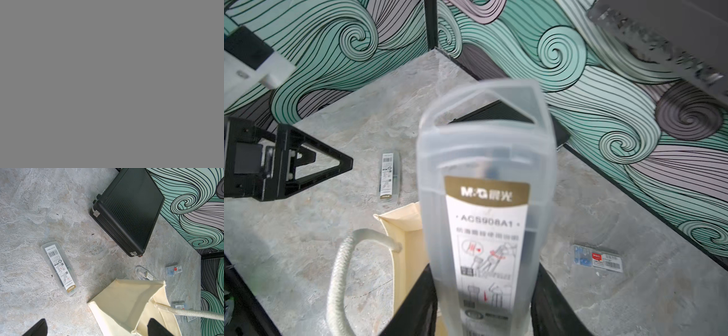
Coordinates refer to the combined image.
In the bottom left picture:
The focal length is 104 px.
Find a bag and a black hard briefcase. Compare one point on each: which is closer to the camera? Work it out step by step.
Bag: pixel (119, 304), depth ≈ 22.6 cm
Black hard briefcase: pixel (127, 209), depth ≈ 32.5 cm
Comparison: 22.6 < 32.5
Answer: bag
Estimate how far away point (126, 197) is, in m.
0.330
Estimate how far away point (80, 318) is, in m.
0.278
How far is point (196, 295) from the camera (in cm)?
63.0
